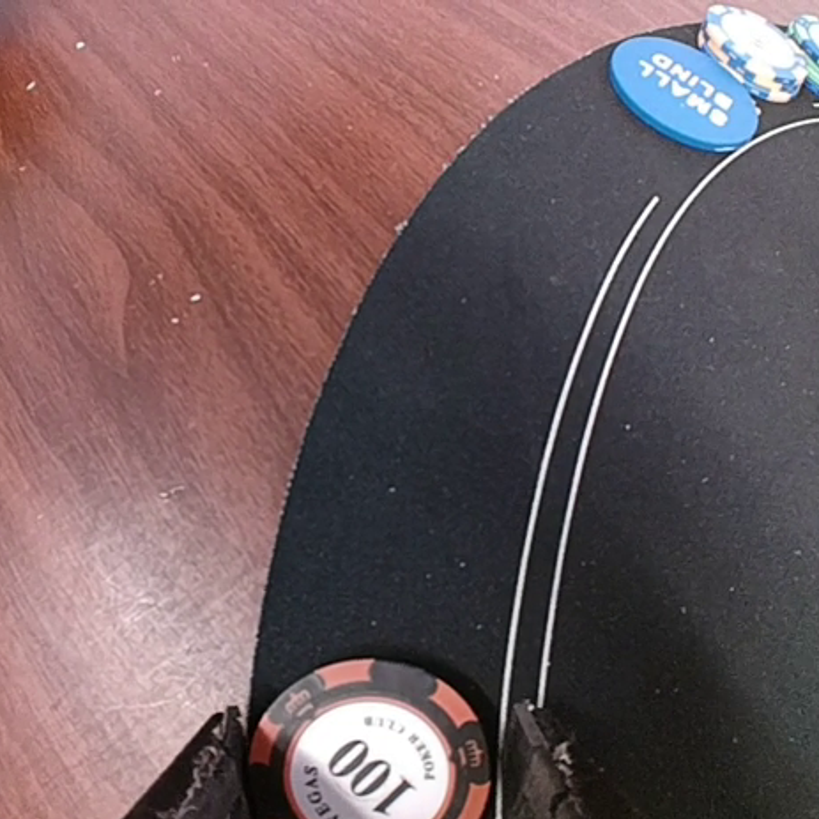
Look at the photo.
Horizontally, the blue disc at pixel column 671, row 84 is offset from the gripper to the right.
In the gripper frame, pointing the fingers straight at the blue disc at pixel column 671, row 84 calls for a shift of 8.6 cm right and 12.0 cm up.
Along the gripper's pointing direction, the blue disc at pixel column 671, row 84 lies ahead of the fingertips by 10.7 cm.
